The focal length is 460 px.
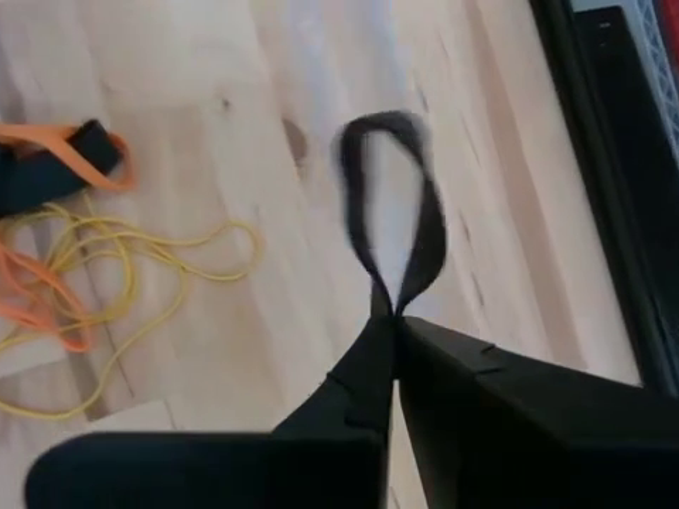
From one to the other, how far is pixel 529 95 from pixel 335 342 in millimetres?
238

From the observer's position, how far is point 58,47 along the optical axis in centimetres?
21.8

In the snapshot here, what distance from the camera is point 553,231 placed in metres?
0.33

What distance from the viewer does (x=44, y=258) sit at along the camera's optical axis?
20.4 centimetres

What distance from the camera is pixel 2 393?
19.2 cm

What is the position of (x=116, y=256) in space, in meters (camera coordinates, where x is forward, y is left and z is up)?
(0.216, 0.105, -0.001)

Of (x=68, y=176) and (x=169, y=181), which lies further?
(x=169, y=181)

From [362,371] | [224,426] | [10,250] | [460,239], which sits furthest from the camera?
[460,239]

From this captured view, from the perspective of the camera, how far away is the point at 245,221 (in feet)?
0.80

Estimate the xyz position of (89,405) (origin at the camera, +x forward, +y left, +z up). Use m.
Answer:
(0.204, 0.111, -0.067)

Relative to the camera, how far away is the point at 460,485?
0.206 ft

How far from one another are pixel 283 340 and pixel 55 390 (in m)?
0.10

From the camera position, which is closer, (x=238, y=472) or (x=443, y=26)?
(x=238, y=472)

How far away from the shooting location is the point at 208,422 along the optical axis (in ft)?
0.73

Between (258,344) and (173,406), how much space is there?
0.05 m

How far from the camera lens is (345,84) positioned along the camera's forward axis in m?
0.28

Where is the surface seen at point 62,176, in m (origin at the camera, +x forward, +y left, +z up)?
(0.194, 0.117, 0.033)

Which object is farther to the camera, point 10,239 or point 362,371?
point 10,239

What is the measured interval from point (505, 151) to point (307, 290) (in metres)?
0.18

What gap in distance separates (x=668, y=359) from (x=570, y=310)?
89 mm

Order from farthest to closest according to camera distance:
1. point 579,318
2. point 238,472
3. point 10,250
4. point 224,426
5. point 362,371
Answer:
point 579,318
point 224,426
point 10,250
point 362,371
point 238,472

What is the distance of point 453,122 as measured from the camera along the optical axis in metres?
0.31

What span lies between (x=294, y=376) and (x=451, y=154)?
0.574ft
